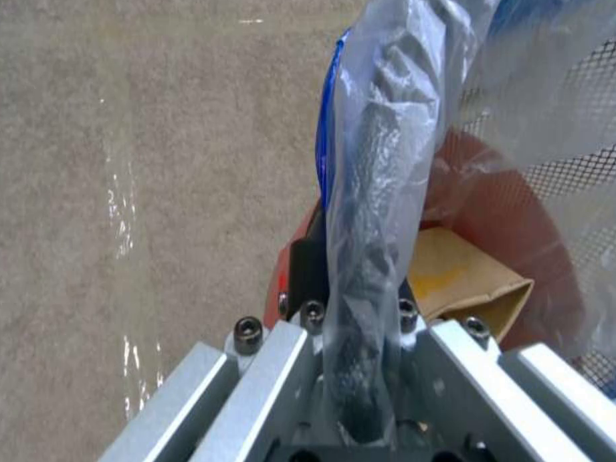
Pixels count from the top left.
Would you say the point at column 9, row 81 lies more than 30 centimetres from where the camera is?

yes

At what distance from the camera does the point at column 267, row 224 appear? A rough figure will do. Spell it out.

forty-eight centimetres

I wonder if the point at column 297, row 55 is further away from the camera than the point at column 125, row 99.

yes

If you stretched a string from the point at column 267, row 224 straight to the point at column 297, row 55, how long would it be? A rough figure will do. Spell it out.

twenty-seven centimetres

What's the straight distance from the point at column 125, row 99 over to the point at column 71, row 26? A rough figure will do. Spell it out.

thirteen centimetres

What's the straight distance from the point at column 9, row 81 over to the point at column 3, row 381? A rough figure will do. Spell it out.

thirty-one centimetres

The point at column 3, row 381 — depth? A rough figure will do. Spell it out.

thirty-four centimetres

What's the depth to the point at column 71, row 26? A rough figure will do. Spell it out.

fifty-one centimetres

